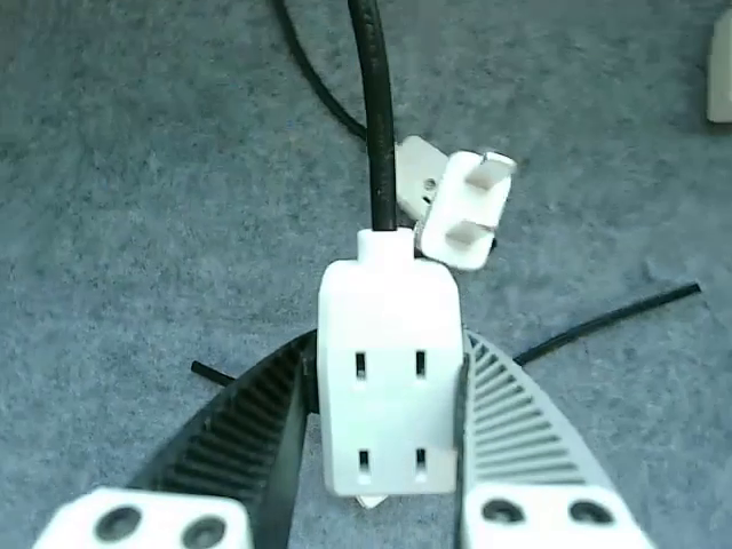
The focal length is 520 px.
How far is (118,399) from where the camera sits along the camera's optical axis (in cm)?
27.3

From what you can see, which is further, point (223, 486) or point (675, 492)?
point (675, 492)

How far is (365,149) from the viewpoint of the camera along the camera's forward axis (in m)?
0.26

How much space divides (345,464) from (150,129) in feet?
0.73

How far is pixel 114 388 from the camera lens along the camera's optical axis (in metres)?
0.27

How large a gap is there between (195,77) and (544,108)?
0.18 metres

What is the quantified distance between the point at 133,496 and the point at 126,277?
0.22m

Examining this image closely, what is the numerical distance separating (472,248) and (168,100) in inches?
7.00

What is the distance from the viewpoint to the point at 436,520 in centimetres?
25.9

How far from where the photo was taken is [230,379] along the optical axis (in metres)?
0.27

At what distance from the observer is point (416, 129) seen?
260 mm

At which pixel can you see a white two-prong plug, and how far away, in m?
(463, 212), 0.204 m

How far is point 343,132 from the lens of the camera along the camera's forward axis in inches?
10.35

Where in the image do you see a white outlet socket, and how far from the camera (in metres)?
[390,389], 0.114 metres

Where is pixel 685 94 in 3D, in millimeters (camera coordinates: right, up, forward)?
(152, 86, 247)

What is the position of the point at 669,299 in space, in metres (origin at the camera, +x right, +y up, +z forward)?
(0.144, -0.012, 0.247)

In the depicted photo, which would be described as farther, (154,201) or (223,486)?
(154,201)

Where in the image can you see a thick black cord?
(375,114)

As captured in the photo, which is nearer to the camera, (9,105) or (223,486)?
(223,486)

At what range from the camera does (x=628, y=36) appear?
24.9 cm
